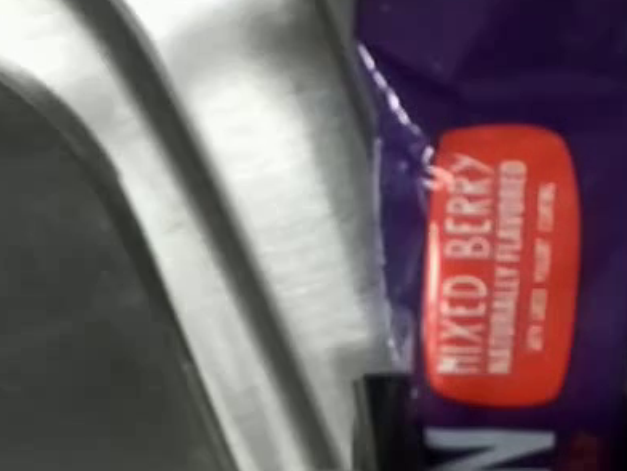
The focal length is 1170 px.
**Question:** The spot at (59, 16) is it farther from camera than the spot at (618, 354)? (yes/no)
**Answer:** yes

**Question:** Tell me the distance from the viewpoint to the spot at (605, 103). In cm, please.
**Answer:** 14.1

**Question:** how far away is the spot at (131, 338) from the spot at (605, 103)
In cm, please.
**Answer:** 23.9

**Question:** the depth at the spot at (155, 135)? In cm, please.
**Answer:** 20.4

**Question:** depth from camera for the spot at (131, 338)
In cm, please.
**Answer:** 35.7

**Question:** Which is the far one, the spot at (355, 199) or the spot at (423, 76)?
**Answer:** spot at (355, 199)

